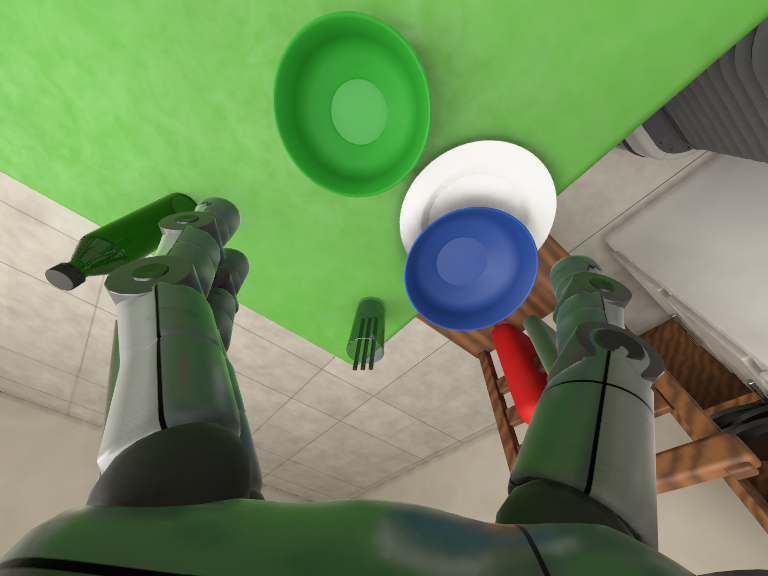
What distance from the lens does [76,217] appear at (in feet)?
4.77

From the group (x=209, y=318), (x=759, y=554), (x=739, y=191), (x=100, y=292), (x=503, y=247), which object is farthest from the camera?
(x=100, y=292)

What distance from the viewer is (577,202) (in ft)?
4.19

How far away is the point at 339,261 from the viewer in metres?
0.58

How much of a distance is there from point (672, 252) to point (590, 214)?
33.3cm

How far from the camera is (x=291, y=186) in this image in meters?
0.50

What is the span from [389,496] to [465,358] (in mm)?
1864

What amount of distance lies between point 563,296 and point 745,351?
45.92 inches

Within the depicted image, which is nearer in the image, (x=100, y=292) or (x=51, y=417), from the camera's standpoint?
(x=100, y=292)

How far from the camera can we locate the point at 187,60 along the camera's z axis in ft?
1.35

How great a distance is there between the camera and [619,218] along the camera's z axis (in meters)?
1.31

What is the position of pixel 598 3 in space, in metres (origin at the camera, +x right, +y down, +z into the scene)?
(0.260, -0.345, 0.356)

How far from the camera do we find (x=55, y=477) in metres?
2.30

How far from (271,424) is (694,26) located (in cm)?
288.7

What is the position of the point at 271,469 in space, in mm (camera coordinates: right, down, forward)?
(-1133, 1827, 2956)

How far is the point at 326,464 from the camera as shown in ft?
9.27

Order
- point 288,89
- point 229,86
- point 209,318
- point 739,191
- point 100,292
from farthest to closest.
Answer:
point 100,292 → point 739,191 → point 229,86 → point 288,89 → point 209,318

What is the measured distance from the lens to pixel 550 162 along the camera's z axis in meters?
0.46

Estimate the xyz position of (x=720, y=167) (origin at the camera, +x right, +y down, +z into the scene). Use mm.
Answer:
(1262, -452, 1101)

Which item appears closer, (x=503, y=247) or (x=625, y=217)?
(x=503, y=247)

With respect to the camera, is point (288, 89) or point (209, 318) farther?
point (288, 89)

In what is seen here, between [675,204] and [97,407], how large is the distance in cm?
401.8
